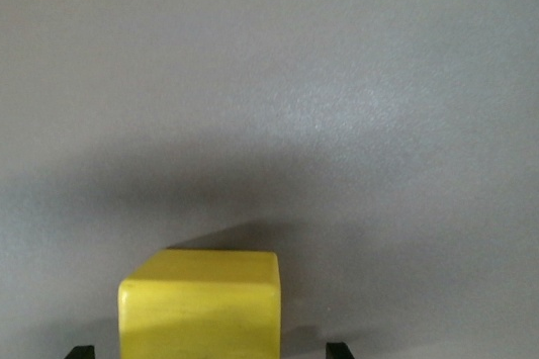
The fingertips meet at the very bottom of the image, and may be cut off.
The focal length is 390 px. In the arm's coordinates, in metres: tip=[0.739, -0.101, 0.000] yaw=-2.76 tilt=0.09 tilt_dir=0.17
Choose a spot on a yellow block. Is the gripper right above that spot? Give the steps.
Yellow block: at (199, 310)
Where the gripper would land: (211, 351)
Error right in the picture ≈ 0.001 m
Error up in the picture ≈ 0.029 m
Picture right, in the arm's axes = (cos(yaw), sin(yaw)) = (cos(-2.76), sin(-2.76)) = (-0.928, -0.372)
Picture up, in the arm's axes = (-sin(yaw), cos(yaw)) = (0.372, -0.928)
Move = error right × picture right + error up × picture up = 0.001 × (-0.928, -0.372) + 0.029 × (0.372, -0.928) = (0.010, -0.027) m
Goal = tip + move = (0.739, -0.101) + (0.010, -0.027) = (0.749, -0.128) m
Length of the move = √(0.010² + (-0.027)²) = 0.029 m
Lined up (within 0.02 m)? 0.029 ≥ 0.02, so no
